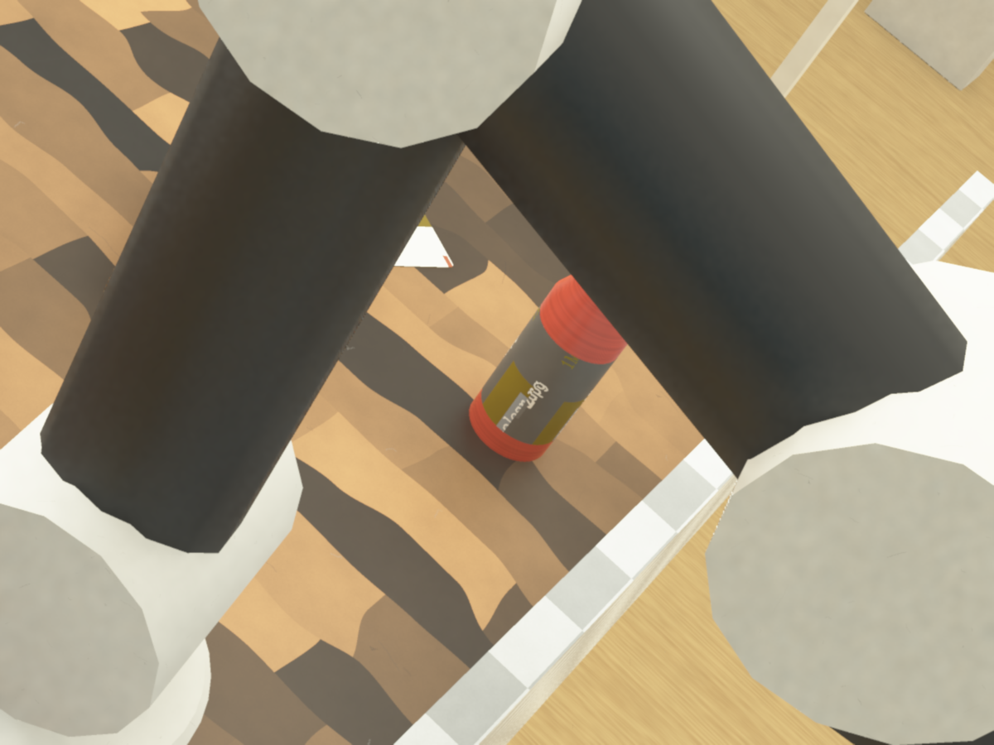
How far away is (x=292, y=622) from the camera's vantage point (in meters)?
0.792

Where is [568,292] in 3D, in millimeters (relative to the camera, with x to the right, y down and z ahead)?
(38, -42, 892)

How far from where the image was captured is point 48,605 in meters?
0.584

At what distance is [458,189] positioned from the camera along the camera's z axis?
110.8 centimetres

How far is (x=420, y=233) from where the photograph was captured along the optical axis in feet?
3.452

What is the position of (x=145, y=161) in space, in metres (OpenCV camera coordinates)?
(-0.203, -0.122, 0.972)

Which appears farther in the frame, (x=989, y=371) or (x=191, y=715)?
(x=191, y=715)

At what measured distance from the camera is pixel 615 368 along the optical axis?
1.055 m

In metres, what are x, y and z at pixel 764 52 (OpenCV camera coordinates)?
(0.556, -0.665, 3.503)

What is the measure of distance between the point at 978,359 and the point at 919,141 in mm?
3213

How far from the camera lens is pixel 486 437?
94.4 centimetres

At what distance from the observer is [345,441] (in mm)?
893

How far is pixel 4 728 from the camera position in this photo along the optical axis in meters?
0.643

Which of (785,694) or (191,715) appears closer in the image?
(785,694)

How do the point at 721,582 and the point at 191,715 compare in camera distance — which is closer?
the point at 721,582

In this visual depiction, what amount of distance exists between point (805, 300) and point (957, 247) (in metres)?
2.979

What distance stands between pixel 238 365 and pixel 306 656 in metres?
0.288

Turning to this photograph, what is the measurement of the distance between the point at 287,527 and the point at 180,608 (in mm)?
90

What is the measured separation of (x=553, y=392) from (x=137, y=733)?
327 mm

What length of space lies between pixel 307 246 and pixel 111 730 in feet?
0.707

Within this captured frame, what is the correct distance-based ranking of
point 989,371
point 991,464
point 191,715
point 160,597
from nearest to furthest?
point 991,464, point 989,371, point 160,597, point 191,715

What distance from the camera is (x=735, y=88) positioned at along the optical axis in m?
0.454

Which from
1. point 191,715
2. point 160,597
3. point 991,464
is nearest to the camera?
point 991,464
